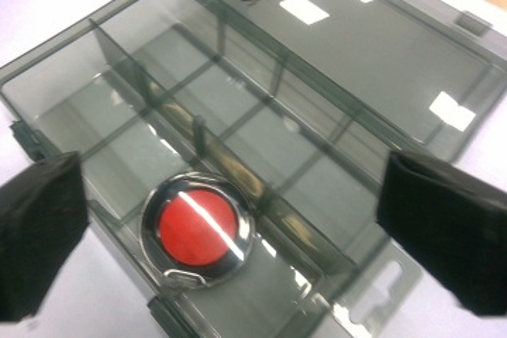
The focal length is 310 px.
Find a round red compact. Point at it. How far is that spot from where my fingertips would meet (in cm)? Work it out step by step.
Where the fingertips would meet: at (233, 186), depth ≈ 11.2 cm
Round red compact: at (196, 220), depth ≈ 16.1 cm
Forward = object depth − fingertip depth = 16.1 − 11.2 = 4.9 cm
Right of the fingertips ≈ -1.6 cm
Down from the fingertips ≈ 2.1 cm
Straight-line distance = √(forward² + right² + down²) = √(4.9² + (-1.6)² + 2.1²) = 5.6 cm
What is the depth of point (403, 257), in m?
0.162
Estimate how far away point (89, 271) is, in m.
0.160
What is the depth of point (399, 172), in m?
0.078
